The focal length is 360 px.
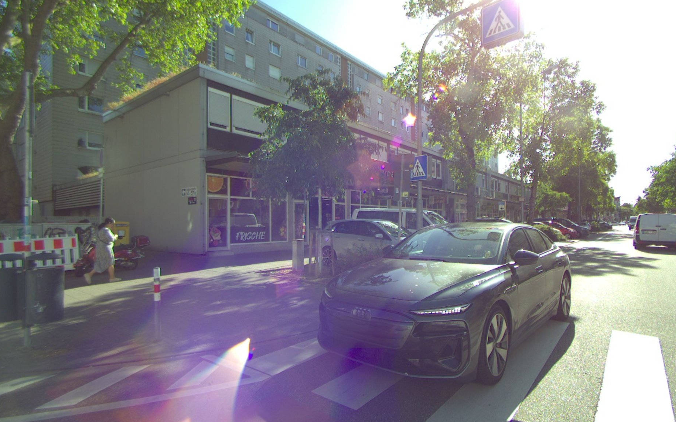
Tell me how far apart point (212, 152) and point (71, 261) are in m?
5.58

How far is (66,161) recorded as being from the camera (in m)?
27.2

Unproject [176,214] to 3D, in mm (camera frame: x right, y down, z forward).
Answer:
(-6648, 124, 14965)

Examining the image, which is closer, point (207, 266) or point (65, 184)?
point (207, 266)

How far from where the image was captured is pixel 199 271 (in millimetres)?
9902

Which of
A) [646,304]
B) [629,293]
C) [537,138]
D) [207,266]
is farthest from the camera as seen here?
[537,138]

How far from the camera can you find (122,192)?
60.6 ft

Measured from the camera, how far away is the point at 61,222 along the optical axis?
14.4 m

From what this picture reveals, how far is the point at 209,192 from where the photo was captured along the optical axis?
46.9 ft

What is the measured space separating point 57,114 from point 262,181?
1062 inches

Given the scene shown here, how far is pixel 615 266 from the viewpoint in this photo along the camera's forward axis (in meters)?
10.9

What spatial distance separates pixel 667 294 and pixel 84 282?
495 inches

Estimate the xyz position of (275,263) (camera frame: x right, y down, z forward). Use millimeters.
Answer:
(-2000, 1603, 11545)

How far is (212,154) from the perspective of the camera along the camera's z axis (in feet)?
45.1

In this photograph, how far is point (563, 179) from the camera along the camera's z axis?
4801cm

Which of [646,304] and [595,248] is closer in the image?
[646,304]

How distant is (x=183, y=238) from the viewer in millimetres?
14580

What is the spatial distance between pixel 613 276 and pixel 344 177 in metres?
7.16

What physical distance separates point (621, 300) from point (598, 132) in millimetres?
61830

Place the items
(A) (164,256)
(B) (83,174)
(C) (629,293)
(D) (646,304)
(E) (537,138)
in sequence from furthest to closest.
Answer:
(E) (537,138)
(B) (83,174)
(A) (164,256)
(C) (629,293)
(D) (646,304)

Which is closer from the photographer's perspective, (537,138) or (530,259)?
(530,259)

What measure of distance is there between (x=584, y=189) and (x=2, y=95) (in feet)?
204

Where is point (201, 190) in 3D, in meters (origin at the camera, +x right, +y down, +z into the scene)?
(-5.28, -0.75, 14.04)
